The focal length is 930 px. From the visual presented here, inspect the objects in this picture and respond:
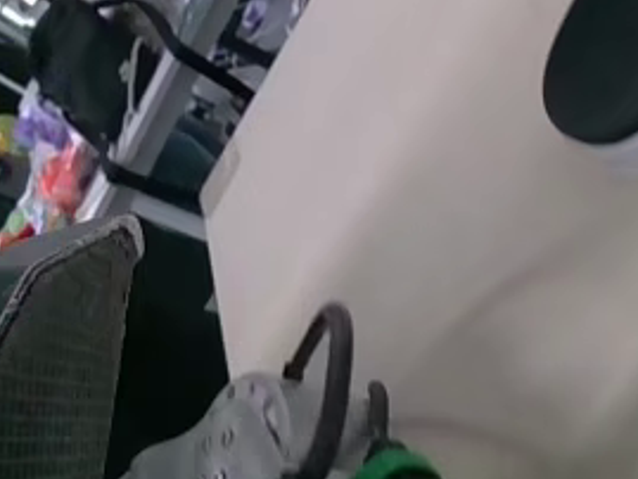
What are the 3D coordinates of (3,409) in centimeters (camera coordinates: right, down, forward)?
(-2.4, 1.3, 7.2)

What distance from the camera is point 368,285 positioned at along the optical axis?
0.422 m

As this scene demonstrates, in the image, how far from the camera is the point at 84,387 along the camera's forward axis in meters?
0.090

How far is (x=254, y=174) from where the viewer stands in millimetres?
684

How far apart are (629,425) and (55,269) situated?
0.204 meters

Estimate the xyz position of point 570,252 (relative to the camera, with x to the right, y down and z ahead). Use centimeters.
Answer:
(8.1, 0.4, 30.0)

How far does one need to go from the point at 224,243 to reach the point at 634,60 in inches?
17.98

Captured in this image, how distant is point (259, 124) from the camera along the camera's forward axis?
737mm

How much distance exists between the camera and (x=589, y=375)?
27.2cm

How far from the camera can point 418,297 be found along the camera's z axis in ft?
1.239

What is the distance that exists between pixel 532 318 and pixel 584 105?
0.236ft

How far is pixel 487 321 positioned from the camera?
32.8 centimetres

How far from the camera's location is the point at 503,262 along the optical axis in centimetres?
33.2

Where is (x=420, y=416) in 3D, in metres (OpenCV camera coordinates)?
(0.037, 0.064, 0.344)

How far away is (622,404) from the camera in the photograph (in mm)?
257
